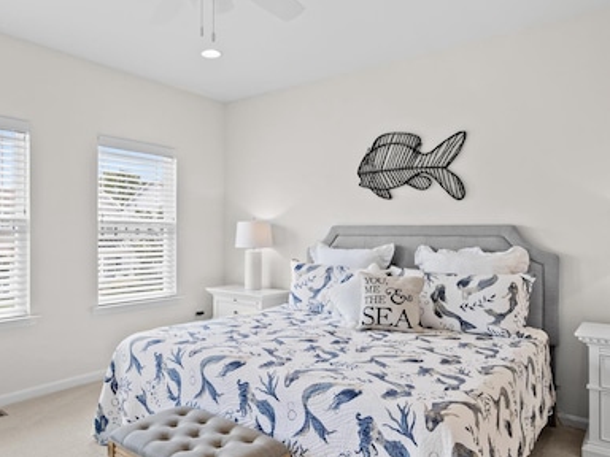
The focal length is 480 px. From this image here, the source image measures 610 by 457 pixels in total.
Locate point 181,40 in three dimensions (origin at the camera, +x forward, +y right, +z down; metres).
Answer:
(3.36, -0.90, -1.35)

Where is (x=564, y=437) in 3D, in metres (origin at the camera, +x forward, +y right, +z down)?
(3.15, 1.56, 1.28)

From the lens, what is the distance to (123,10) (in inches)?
112

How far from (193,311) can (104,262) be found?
1.14 metres

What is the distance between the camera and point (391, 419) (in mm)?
1736

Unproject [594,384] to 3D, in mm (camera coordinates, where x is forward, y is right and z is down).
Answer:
(2863, 1566, 865)

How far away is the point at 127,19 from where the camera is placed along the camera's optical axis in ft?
9.74

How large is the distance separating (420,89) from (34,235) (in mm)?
3141

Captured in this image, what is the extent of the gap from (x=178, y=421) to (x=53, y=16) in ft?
8.52

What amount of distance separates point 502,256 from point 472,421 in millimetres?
1794

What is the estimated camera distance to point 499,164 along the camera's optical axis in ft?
11.8

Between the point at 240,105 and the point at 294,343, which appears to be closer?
the point at 294,343

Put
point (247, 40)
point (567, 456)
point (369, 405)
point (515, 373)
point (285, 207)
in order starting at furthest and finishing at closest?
point (285, 207)
point (247, 40)
point (567, 456)
point (515, 373)
point (369, 405)

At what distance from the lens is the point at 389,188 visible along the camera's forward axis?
4.00m

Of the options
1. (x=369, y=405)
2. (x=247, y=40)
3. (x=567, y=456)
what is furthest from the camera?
(x=247, y=40)

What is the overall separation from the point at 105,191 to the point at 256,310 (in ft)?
5.46

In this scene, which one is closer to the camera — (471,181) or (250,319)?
(250,319)

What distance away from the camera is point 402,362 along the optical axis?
89.7 inches

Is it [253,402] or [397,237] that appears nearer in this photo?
[253,402]

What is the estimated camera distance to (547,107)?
3441 millimetres

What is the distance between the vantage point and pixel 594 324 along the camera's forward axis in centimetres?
318

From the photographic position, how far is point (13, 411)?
302cm

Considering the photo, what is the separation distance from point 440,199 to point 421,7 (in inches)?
54.5
